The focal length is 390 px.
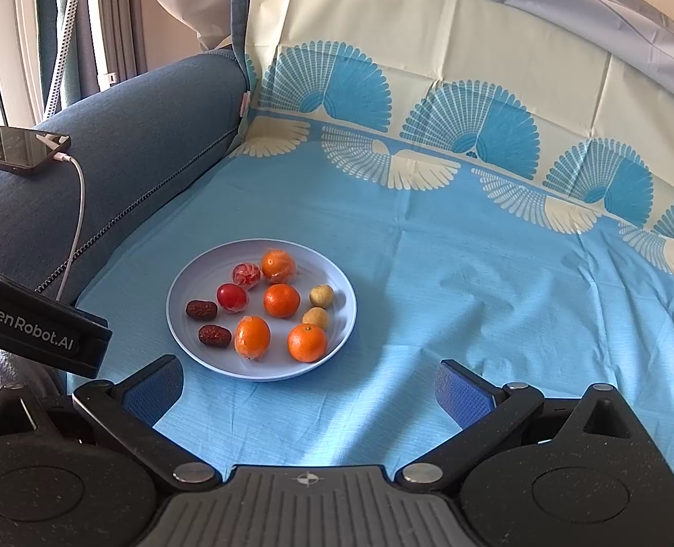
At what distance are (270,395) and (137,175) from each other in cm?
34.8

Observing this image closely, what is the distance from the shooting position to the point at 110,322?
364mm

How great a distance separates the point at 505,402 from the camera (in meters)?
0.084

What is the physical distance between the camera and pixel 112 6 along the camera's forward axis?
0.735 metres

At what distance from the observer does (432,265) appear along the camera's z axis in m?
0.512

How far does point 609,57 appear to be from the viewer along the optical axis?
52.3 cm

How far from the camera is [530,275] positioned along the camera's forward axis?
20.13 inches

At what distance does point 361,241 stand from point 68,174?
390 mm

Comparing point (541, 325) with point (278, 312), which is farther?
point (541, 325)

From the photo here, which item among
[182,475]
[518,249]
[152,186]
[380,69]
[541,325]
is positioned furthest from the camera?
[380,69]

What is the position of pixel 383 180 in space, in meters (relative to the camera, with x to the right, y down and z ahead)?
(0.081, -0.162, 0.658)

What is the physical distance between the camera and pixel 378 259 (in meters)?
0.514

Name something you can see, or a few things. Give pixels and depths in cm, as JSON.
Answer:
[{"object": "phone", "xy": [15, 149], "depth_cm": 32.3}, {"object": "pale blue plate", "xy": [339, 285], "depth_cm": 44.3}, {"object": "blue sofa armrest", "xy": [147, 130], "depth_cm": 47.9}]

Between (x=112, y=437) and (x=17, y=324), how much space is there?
0.059 meters

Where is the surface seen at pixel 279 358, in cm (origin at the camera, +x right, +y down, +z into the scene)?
(-5.5, 8.4, 37.1)

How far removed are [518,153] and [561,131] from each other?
0.341ft

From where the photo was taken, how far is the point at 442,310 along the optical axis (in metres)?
0.451

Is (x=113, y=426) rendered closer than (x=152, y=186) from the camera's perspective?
Yes
